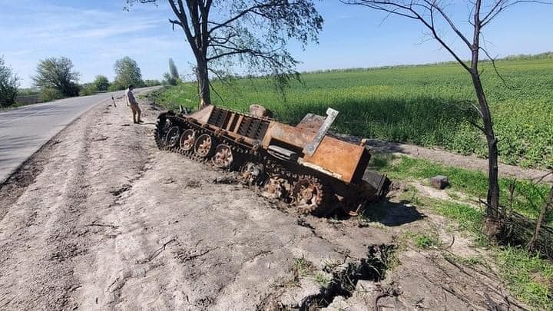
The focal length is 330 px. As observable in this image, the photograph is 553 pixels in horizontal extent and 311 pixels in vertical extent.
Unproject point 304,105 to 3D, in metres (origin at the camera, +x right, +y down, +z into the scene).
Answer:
(1.73, -3.08, 20.53)

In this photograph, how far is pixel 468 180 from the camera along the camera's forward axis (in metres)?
8.43

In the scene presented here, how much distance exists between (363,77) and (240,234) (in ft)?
178

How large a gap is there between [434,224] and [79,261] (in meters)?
5.84

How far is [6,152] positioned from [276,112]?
13070 mm

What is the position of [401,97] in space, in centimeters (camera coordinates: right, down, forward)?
(769, -360, 2048)

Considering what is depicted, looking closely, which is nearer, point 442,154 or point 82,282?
point 82,282

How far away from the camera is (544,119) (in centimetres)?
1282

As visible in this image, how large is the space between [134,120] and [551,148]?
14941mm

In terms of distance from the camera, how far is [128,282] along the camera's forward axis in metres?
3.89

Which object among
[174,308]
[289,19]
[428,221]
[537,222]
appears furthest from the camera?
[289,19]

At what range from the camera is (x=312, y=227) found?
18.8 feet

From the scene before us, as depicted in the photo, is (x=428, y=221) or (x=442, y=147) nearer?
(x=428, y=221)

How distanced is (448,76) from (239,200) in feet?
150

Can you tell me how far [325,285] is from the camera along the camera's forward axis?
158 inches

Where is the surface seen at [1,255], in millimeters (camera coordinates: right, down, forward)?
(-3692, 1339, 4457)

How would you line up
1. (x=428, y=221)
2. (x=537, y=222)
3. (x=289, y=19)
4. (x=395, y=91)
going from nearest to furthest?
(x=537, y=222), (x=428, y=221), (x=289, y=19), (x=395, y=91)

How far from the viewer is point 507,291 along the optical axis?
166 inches

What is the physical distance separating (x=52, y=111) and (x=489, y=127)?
80.8 feet

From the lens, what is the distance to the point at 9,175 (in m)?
7.91

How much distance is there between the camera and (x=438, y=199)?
7.61 meters

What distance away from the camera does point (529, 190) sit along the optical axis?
301 inches

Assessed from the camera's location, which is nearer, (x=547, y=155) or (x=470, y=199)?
(x=470, y=199)
